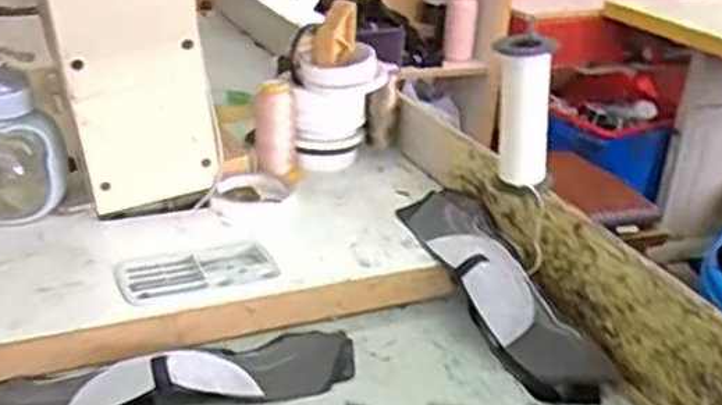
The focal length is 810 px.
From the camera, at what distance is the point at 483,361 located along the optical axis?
0.727m

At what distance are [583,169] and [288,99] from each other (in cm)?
87.9

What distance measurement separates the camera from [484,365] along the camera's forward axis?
0.723m

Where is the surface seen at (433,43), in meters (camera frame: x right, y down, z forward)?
(0.191, -0.417, 2.150)

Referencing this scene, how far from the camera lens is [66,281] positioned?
725mm

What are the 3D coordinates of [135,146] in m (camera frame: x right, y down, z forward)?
(-0.223, -0.055, 0.804)

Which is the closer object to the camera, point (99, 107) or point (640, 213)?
point (99, 107)

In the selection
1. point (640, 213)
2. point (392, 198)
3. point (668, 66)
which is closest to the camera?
point (392, 198)

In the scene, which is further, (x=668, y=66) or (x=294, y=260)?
(x=668, y=66)

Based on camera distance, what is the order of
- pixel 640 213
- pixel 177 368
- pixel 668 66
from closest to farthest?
pixel 177 368, pixel 640 213, pixel 668 66

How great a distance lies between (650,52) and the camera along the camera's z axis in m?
2.074

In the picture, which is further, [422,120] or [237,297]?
[422,120]

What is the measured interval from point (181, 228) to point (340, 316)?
0.199 metres

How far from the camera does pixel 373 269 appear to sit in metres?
0.778

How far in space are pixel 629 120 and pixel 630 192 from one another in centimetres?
50.9

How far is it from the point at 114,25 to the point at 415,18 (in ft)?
4.912

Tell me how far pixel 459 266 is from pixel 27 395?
0.391 m

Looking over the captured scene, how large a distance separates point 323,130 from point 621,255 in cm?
40.5

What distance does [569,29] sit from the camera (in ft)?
6.684

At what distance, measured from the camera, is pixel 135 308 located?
0.697m

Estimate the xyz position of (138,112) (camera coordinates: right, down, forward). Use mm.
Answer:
(-215, -87, 786)

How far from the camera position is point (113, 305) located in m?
0.699

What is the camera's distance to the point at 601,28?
2.063 metres
